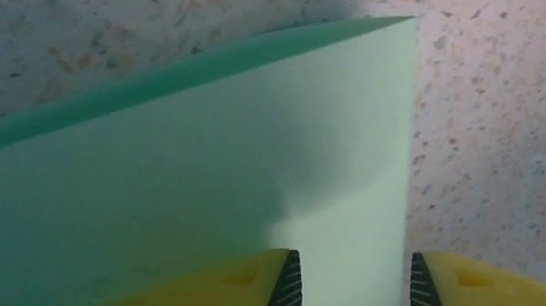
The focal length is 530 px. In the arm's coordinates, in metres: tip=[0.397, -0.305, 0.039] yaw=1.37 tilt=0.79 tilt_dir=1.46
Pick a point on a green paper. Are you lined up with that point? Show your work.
Green paper: pixel (268, 141)
Spot straight below the gripper: (280, 218)
Offset right in the image ≈ -0.002 m
Offset up in the image ≈ 0.019 m
Image right, in the arm's axes = (cos(yaw), sin(yaw)) = (cos(1.37), sin(1.37)) = (0.199, 0.980)
Image up, in the arm's axes = (-sin(yaw), cos(yaw)) = (-0.980, 0.199)
Move = offset right × image right + offset up × image up = -0.002 × (0.199, 0.980) + 0.019 × (-0.980, 0.199) = (-0.019, 0.002) m
Goal = tip + move = (0.397, -0.305) + (-0.019, 0.002) = (0.378, -0.303) m
Length of the move = √((-0.019)² + 0.002²) = 0.019 m
Lined up (within 0.02 m)? 0.019 < 0.02, so yes
